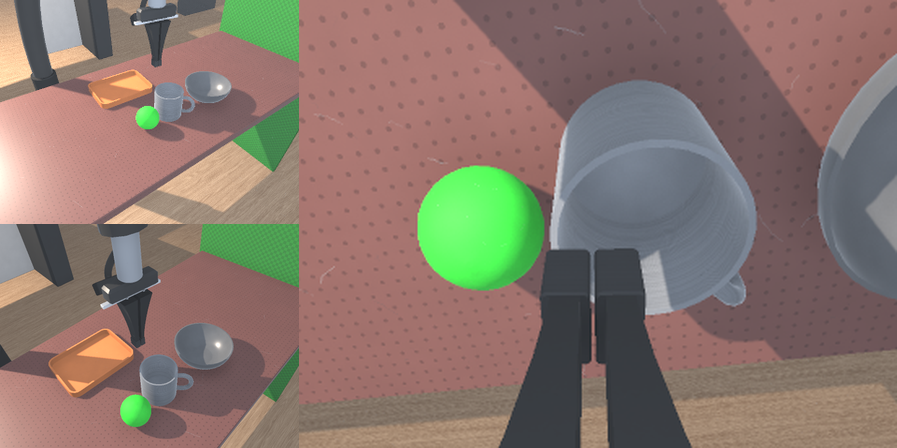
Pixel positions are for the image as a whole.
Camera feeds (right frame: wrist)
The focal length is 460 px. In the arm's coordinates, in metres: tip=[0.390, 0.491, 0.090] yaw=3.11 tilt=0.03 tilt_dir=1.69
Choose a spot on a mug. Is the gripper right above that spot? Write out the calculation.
Mug: pixel (654, 195)
Where the gripper would land: (590, 164)
Error right in the picture: about 0.037 m
Error up in the picture: about -0.054 m
Picture right, in the arm's axes = (cos(yaw), sin(yaw)) = (cos(3.11), sin(3.11)) = (-1.000, 0.032)
Picture up, in the arm's axes = (-sin(yaw), cos(yaw)) = (-0.032, -1.000)
Move = error right * picture right + error up * picture up = 0.037 * (-1.000, 0.032) + (-0.054) * (-0.032, -1.000) = (-0.035, 0.055) m
Goal = tip + move = (0.390, 0.491) + (-0.035, 0.055) = (0.355, 0.546) m
Length of the move = sqrt((-0.035)^2 + 0.055^2) = 0.065 m
Lined up (within 0.02 m)? 0.065 >= 0.02, so no
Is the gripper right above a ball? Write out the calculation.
Ball: pixel (480, 228)
Where the gripper would land: (590, 164)
Error right in the picture: about -0.052 m
Error up in the picture: about -0.040 m
Picture right, in the arm's axes = (cos(yaw), sin(yaw)) = (cos(3.11), sin(3.11)) = (-1.000, 0.032)
Picture up, in the arm's axes = (-sin(yaw), cos(yaw)) = (-0.032, -1.000)
Move = error right * picture right + error up * picture up = -0.052 * (-1.000, 0.032) + (-0.040) * (-0.032, -1.000) = (0.053, 0.038) m
Goal = tip + move = (0.390, 0.491) + (0.053, 0.038) = (0.443, 0.529) m
Length of the move = sqrt(0.053^2 + 0.038^2) = 0.065 m
Lined up (within 0.02 m)? 0.065 >= 0.02, so no
